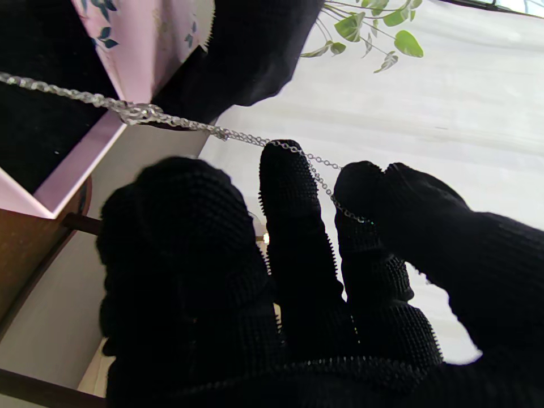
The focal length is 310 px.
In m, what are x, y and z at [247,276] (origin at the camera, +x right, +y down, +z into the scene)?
(-0.006, 0.019, 0.081)

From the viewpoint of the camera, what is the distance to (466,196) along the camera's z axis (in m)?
0.524

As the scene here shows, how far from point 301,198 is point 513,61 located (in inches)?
34.68

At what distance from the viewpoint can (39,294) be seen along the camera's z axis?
0.321 meters

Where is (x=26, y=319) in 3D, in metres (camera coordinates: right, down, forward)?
(-0.228, 0.108, 0.314)

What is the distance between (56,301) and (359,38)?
788mm

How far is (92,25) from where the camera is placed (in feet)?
0.452

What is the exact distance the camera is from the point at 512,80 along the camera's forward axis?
0.656 metres

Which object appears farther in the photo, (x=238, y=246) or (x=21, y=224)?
(x=21, y=224)

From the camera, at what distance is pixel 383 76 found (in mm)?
682

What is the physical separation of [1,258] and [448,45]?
0.908 m

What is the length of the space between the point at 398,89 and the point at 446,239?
2.283 ft

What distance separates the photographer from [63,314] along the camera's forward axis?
36.5 centimetres

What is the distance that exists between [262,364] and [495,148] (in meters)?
0.682

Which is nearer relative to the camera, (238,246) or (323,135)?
(238,246)

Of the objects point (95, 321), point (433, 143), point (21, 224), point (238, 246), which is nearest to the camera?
point (238, 246)

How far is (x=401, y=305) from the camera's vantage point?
4.34 inches

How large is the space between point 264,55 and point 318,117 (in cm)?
50.0

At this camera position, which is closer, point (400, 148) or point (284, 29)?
point (284, 29)

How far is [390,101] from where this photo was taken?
645mm

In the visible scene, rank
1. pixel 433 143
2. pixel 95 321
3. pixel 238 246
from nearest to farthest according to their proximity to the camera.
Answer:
1. pixel 238 246
2. pixel 95 321
3. pixel 433 143

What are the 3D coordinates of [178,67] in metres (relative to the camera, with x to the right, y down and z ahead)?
(-0.056, -0.083, 0.194)

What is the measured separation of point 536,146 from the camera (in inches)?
22.28
